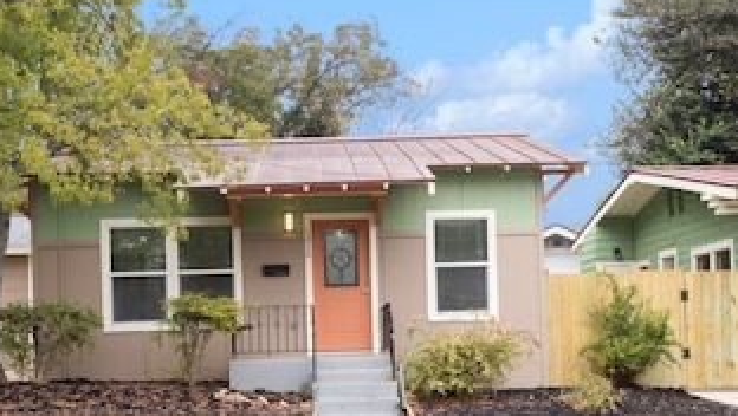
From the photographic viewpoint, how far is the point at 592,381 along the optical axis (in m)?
15.8

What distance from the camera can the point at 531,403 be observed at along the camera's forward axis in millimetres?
16473

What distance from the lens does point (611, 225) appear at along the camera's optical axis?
2740cm

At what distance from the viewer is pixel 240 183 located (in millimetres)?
17829

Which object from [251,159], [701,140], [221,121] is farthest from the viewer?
[701,140]

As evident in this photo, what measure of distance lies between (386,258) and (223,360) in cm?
269

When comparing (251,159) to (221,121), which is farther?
(251,159)

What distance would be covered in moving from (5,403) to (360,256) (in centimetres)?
540

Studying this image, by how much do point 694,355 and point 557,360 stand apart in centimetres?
198

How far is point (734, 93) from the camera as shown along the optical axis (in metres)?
36.2

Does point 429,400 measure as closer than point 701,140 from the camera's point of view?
Yes

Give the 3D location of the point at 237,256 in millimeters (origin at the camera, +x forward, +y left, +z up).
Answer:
(19343, 1858, -683)

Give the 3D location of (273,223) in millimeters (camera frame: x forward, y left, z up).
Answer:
(19338, 1358, -215)

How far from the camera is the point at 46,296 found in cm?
1924

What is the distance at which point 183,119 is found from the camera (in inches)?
645

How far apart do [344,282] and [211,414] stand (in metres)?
3.99

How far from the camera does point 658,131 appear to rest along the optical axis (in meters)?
36.9

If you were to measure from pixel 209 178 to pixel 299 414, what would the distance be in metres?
3.96

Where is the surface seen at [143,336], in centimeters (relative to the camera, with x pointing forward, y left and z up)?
(1929, 317, -181)

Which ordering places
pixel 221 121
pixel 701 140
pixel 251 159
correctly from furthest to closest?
pixel 701 140, pixel 251 159, pixel 221 121

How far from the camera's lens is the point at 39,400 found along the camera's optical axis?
54.0 ft

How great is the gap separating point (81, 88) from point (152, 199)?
3.00 meters
